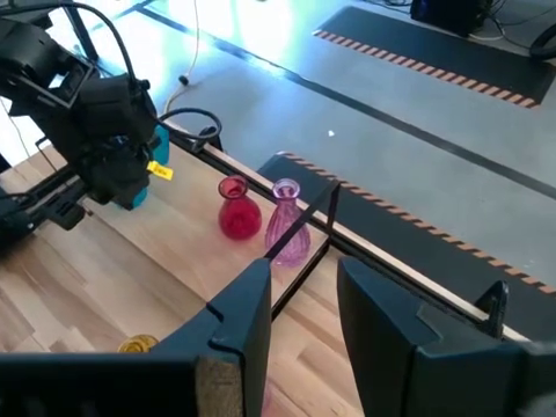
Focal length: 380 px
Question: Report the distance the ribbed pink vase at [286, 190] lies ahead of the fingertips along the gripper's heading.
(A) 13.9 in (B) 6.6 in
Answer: (A)

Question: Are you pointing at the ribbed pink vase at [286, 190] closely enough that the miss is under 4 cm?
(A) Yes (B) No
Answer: (B)

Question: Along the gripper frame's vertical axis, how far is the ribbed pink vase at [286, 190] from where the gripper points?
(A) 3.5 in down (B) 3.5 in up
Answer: (A)

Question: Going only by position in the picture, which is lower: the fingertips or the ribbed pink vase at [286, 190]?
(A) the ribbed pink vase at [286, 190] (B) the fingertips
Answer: (B)

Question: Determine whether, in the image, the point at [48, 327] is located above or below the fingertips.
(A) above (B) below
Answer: (B)

